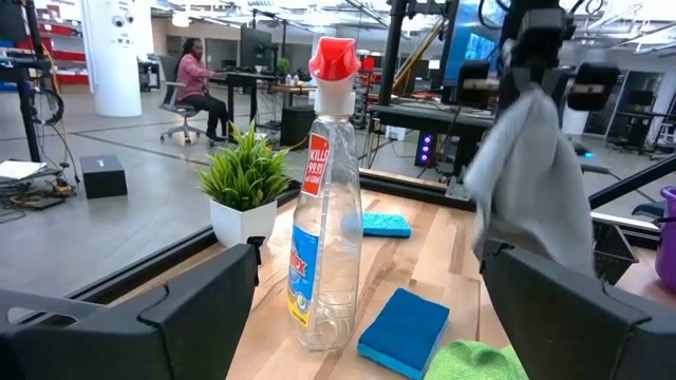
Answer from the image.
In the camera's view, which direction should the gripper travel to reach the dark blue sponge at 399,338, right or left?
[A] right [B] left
A
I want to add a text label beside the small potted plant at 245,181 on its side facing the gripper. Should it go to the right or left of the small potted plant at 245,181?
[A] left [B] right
B
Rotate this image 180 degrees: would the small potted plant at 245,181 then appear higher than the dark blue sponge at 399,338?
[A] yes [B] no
B
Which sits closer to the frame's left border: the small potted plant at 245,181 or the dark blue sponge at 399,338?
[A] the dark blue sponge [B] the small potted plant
B
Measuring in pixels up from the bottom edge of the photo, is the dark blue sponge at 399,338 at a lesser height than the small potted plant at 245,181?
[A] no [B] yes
B
